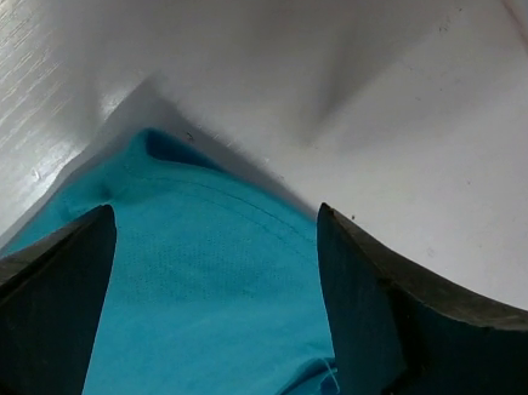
**Let me know the depth of the teal soft-cloth t-shirt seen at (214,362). Use a full sentence.**
The camera sees the teal soft-cloth t-shirt at a depth of 22.6cm.

